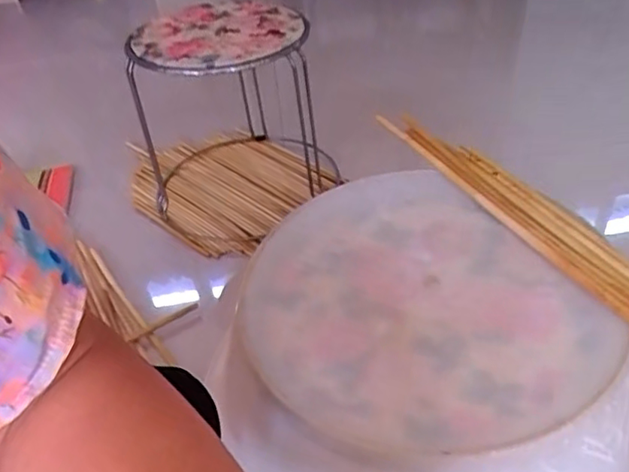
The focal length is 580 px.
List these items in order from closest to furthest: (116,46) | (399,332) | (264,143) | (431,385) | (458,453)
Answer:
(458,453)
(431,385)
(399,332)
(264,143)
(116,46)

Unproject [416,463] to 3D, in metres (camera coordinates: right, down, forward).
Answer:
(0.068, 0.151, 0.377)

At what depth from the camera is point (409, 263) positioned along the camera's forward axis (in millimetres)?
524

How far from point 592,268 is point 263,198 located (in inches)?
29.78

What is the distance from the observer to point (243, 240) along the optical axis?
105.0 cm

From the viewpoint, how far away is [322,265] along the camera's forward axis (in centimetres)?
54.2

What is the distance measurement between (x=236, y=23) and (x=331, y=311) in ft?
1.895

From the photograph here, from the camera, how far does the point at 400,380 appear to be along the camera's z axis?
0.426 metres

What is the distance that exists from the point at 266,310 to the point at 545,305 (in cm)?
23.4

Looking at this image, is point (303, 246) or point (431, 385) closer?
point (431, 385)

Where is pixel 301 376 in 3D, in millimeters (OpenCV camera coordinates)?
(-9, 106, 439)

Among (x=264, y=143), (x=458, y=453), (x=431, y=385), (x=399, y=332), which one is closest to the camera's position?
(x=458, y=453)

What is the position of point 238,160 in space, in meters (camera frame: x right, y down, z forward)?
(-0.154, -0.155, 1.237)

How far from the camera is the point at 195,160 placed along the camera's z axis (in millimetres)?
1273

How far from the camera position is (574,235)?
20.02 inches

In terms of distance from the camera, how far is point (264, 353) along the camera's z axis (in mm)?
458

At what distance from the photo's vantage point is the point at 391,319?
0.480 meters

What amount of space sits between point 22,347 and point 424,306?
31.3 cm

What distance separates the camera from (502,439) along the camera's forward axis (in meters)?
0.378

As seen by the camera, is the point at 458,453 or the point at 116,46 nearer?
the point at 458,453

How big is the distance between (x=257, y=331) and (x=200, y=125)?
917 millimetres

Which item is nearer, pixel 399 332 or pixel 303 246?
pixel 399 332

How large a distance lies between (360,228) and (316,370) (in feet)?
0.585
